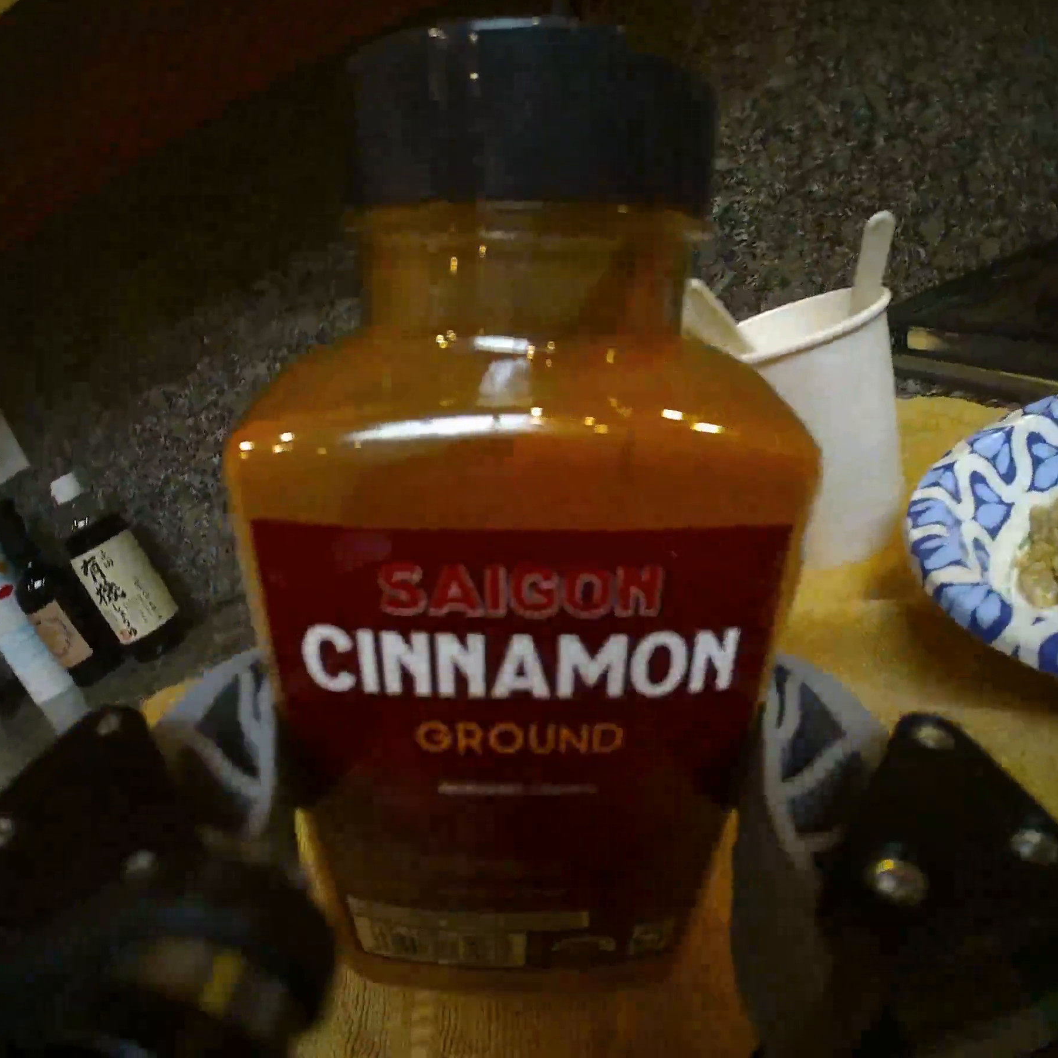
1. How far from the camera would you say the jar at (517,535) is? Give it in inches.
Roughly 2.7 in.
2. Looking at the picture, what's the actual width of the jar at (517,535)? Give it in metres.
Roughly 0.074 m.
